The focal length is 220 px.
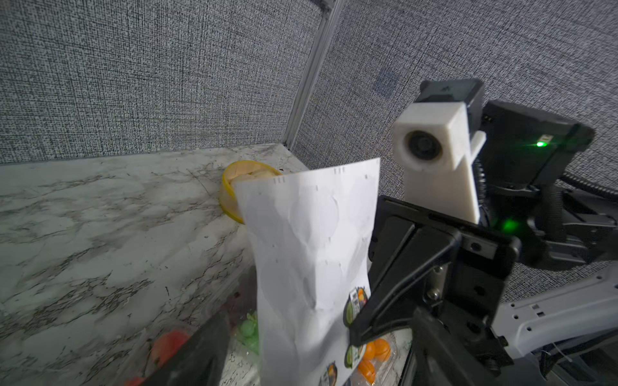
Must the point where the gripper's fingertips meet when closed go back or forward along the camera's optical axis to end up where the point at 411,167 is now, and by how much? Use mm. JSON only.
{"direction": "forward", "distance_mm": 32}

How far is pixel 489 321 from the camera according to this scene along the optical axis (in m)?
0.133

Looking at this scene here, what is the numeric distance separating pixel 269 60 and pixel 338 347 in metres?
0.700

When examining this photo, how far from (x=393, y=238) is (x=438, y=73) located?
60.2cm

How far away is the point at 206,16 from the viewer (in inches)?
18.13

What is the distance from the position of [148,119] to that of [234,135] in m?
0.231

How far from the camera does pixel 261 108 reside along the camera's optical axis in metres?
0.709

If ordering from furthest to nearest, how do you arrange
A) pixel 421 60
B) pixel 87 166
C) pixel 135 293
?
pixel 421 60
pixel 87 166
pixel 135 293

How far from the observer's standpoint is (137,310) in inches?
11.63

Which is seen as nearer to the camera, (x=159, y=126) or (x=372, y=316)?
(x=372, y=316)

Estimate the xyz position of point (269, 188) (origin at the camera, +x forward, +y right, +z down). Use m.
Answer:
(0.080, -0.017, -0.003)

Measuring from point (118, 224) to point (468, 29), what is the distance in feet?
2.697

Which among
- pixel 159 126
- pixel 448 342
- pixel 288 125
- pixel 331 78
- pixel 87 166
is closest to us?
pixel 448 342

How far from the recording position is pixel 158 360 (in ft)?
0.796

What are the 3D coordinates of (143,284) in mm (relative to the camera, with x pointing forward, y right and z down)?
(320, -258, 122)

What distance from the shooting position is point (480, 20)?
0.493 meters

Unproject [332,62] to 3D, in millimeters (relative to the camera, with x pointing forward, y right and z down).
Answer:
(719, 54, -421)

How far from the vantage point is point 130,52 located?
409 millimetres

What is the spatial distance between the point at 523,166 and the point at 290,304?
19.6 cm

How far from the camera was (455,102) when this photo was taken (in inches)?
4.10

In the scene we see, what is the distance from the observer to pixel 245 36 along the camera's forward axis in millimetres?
542

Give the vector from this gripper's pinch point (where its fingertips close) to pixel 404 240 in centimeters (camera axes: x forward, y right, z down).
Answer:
(3.8, 5.4, -2.5)

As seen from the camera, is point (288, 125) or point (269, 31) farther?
point (288, 125)

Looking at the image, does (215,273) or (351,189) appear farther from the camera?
(215,273)

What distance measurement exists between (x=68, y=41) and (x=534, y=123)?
62.1 centimetres

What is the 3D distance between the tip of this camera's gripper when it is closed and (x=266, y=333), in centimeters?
2.4

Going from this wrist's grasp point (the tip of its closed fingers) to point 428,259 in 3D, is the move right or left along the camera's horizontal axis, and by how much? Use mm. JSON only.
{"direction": "right", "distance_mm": 63}
